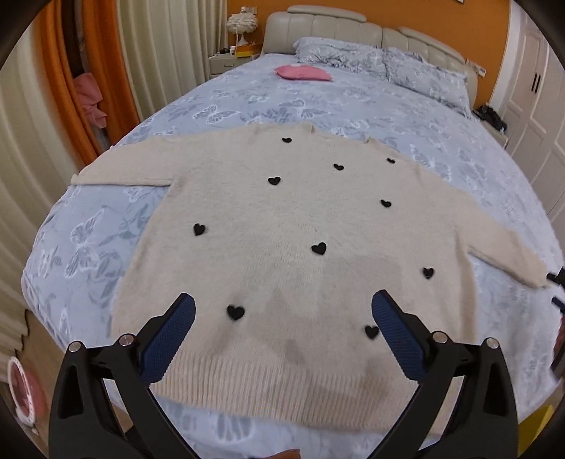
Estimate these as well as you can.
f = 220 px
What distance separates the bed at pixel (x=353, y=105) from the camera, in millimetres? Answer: 617 millimetres
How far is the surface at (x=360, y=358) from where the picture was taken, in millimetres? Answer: 190 millimetres
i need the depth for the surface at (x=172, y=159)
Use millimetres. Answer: 388 millimetres
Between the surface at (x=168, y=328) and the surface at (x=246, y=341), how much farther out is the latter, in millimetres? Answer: 119 millimetres
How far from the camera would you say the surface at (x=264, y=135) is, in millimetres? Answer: 442 millimetres
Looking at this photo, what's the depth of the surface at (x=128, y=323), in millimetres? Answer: 202 millimetres
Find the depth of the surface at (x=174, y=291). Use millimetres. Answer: 234 millimetres
